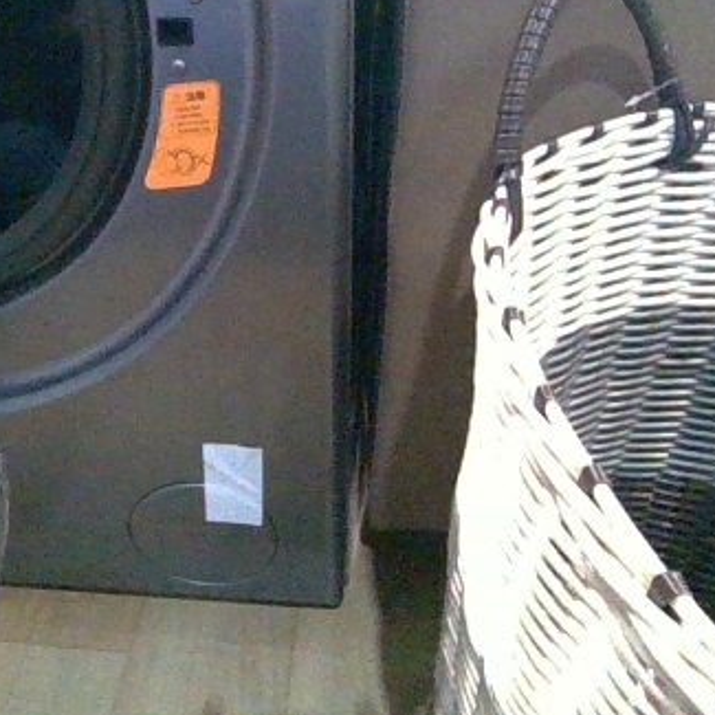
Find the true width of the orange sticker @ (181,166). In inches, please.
About 1.1 inches
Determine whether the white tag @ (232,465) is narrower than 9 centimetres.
Yes
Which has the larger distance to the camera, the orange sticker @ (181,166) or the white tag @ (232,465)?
The white tag
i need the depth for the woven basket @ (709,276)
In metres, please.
About 0.455 metres
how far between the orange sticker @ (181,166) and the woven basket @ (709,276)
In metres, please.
About 0.279 metres
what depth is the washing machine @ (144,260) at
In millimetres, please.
About 473 millimetres
